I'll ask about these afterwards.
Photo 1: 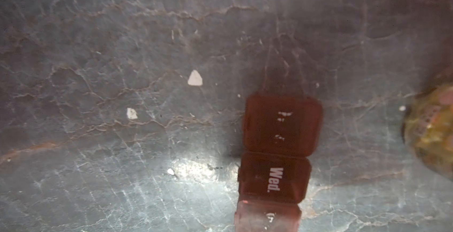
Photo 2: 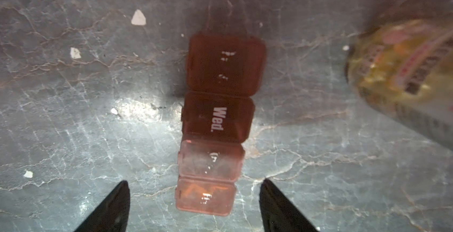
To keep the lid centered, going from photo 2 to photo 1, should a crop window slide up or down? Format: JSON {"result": "down"}
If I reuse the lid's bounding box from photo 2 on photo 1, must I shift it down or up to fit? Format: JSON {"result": "down"}
